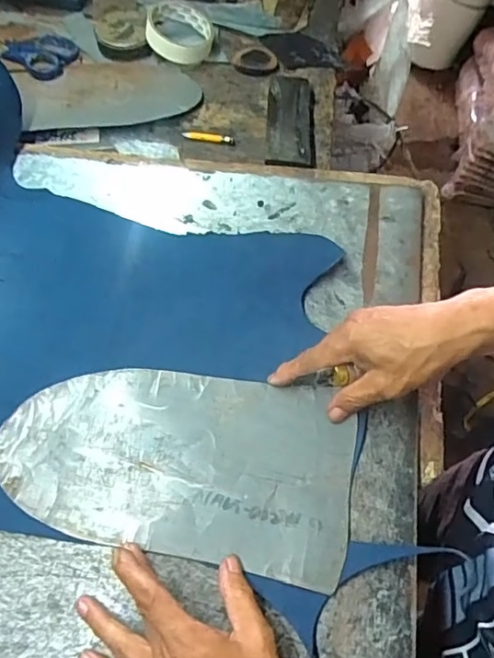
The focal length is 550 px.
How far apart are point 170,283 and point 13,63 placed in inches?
15.79

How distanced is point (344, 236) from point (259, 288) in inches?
4.06

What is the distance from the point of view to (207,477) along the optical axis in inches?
17.09

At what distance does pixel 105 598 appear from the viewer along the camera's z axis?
1.300 feet

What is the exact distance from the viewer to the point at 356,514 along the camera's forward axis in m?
0.424

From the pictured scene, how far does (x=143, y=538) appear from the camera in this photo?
412 millimetres

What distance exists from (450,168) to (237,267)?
1.558m

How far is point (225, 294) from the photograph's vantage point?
20.57 inches

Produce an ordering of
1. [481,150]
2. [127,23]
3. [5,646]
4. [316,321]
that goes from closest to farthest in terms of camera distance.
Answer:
1. [5,646]
2. [316,321]
3. [127,23]
4. [481,150]

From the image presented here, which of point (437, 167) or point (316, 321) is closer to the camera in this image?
point (316, 321)

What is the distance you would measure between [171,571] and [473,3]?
2156mm

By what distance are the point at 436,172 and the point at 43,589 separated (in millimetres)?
1785

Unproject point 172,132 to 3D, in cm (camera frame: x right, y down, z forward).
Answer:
(-8.8, -23.3, 65.1)

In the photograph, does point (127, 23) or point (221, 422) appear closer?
point (221, 422)

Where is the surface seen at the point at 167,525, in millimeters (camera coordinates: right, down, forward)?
(-61, 152, 417)

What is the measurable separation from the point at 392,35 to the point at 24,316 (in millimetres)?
856

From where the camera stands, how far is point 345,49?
3.637 feet

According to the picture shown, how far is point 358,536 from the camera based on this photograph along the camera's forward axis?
1.372ft

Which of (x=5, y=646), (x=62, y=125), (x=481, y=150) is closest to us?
(x=5, y=646)

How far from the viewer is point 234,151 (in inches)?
25.25

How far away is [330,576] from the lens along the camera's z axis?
0.400m

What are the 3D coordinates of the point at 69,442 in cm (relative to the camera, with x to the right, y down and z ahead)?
(-14.6, 9.3, 44.6)

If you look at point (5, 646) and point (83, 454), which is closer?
point (5, 646)
